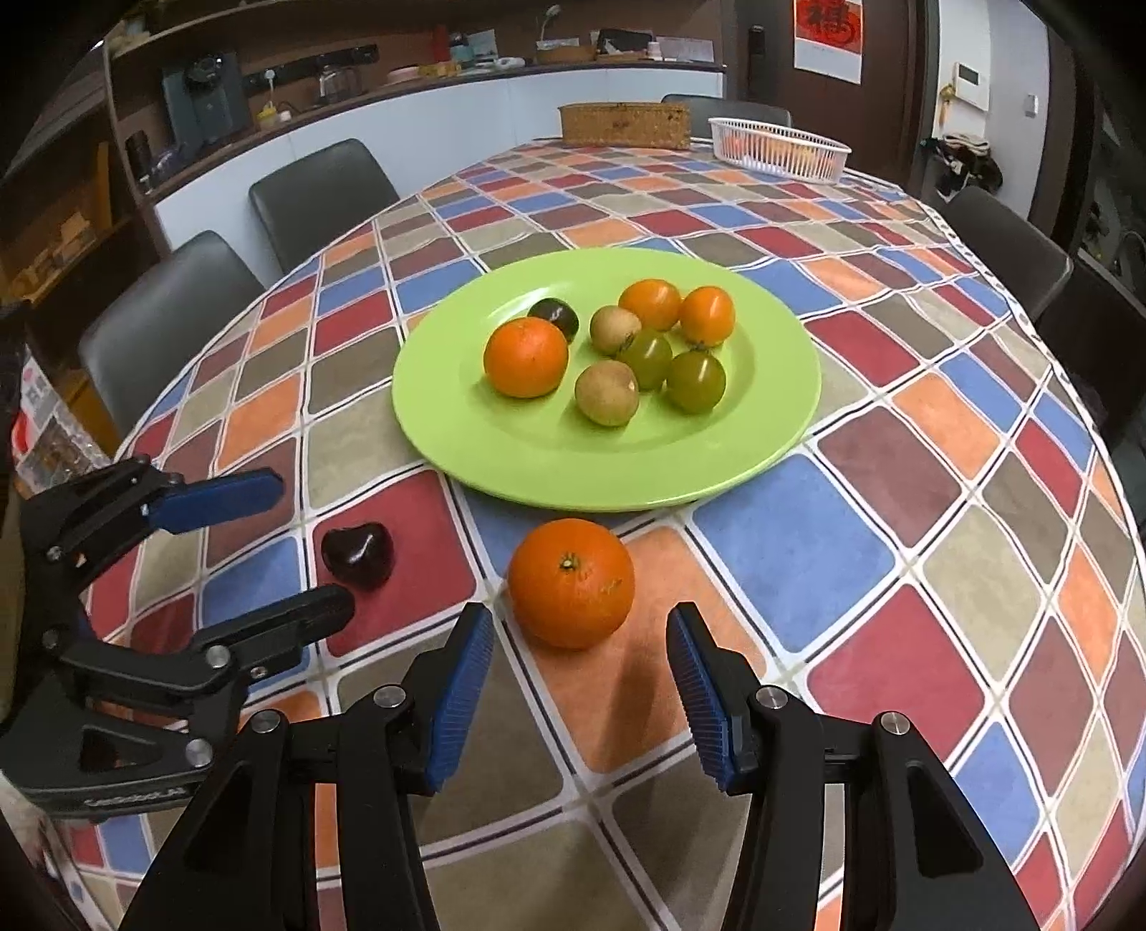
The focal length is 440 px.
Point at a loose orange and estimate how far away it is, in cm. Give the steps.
Pixel: (571, 584)
Opposite edges: (552, 520), (591, 647)
Size in pixels = √((591 - 552)² + (647 - 520)²) = 133 px
True size ≈ 4.0 cm
Depth = focal length × true size / size in pixels = 440 × 4.0 / 133 = 13.2 cm
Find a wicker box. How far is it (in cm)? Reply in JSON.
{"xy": [625, 124], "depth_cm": 61.6}
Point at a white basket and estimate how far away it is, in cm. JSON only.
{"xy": [781, 147], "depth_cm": 49.1}
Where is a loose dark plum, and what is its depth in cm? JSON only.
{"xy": [359, 556], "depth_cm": 14.6}
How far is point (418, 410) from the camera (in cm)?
19.0
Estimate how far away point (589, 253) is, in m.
0.273
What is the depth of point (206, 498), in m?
0.121
